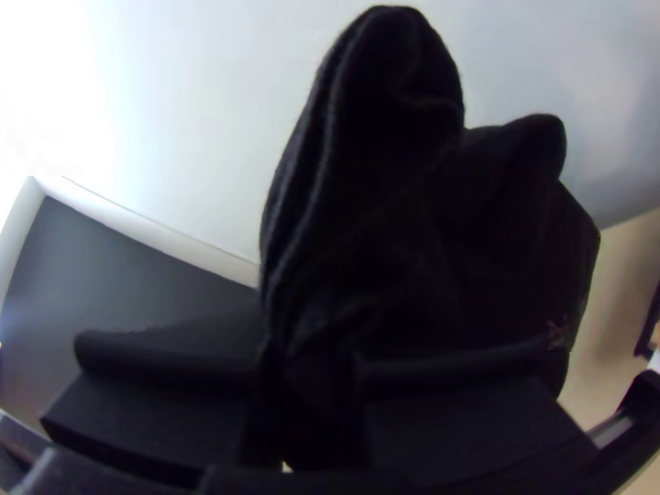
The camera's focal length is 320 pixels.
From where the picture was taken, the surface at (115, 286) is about 58.0 inches away.
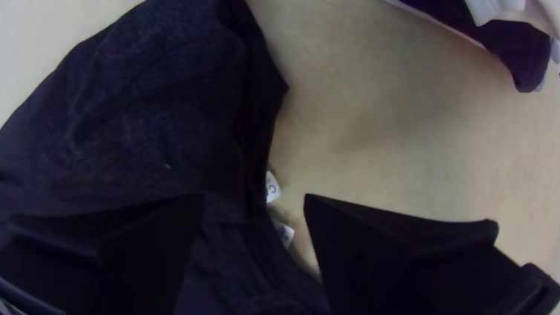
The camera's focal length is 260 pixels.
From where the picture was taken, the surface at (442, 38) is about 5.4 inches away.
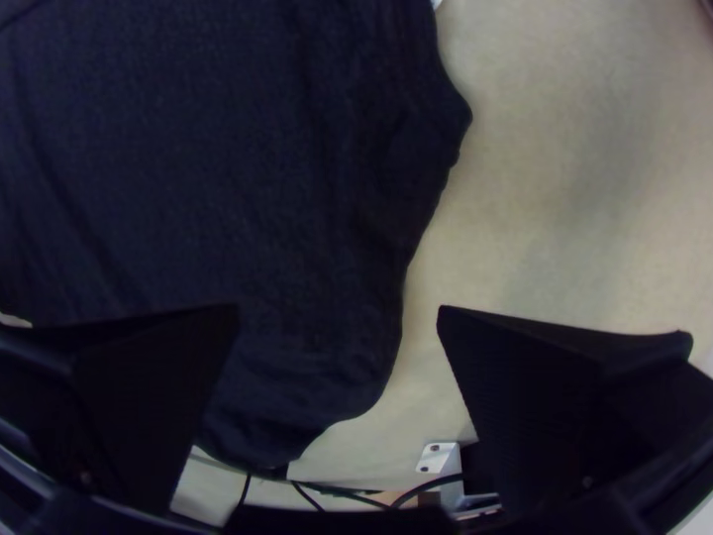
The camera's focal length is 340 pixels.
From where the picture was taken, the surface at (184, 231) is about 7.1 inches away.
